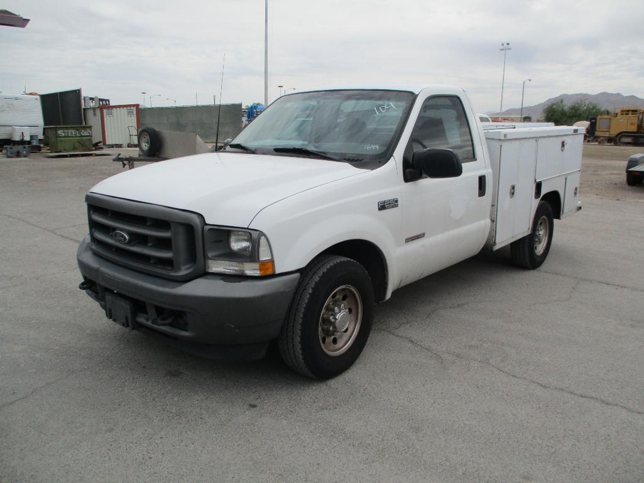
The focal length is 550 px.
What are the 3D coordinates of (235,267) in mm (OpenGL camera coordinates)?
(-484, -148, -3078)

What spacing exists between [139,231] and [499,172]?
331cm

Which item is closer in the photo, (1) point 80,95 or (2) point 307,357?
(2) point 307,357

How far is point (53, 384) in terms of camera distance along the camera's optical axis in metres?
3.55

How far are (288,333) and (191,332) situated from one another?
580 mm

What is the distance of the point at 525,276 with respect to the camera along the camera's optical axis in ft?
19.9

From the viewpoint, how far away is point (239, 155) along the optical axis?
4391 millimetres

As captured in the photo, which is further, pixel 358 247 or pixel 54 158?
pixel 54 158

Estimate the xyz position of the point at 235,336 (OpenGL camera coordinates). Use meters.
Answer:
(-0.49, -0.54, -3.10)

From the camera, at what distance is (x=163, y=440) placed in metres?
2.95

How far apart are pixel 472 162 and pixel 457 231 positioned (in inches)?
25.5

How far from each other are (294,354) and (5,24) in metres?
25.3

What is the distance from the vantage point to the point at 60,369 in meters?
3.75

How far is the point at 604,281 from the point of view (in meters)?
5.88

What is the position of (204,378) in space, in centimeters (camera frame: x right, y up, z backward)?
(-79, -92, -366)

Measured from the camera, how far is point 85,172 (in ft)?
55.5

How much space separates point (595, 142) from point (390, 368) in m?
46.3

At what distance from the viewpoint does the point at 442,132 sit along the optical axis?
454 centimetres

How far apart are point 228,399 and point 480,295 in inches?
116

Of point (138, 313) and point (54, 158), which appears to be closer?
point (138, 313)

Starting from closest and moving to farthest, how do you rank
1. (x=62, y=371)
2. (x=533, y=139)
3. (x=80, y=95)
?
(x=62, y=371) → (x=533, y=139) → (x=80, y=95)

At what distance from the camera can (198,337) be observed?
10.2 ft

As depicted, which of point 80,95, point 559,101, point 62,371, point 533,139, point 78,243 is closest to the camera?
point 62,371
